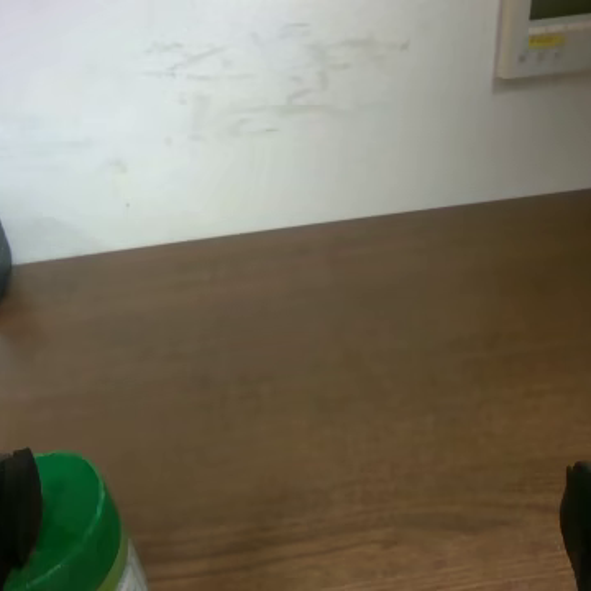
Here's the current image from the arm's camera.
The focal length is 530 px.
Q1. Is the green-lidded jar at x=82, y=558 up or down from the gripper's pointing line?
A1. down

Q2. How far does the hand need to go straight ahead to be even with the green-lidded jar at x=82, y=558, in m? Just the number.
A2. 0.060

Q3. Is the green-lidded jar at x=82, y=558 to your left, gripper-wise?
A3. Yes.

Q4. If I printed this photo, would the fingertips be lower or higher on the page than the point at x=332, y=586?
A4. Higher.

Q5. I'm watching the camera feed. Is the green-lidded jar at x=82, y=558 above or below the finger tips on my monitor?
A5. Below.

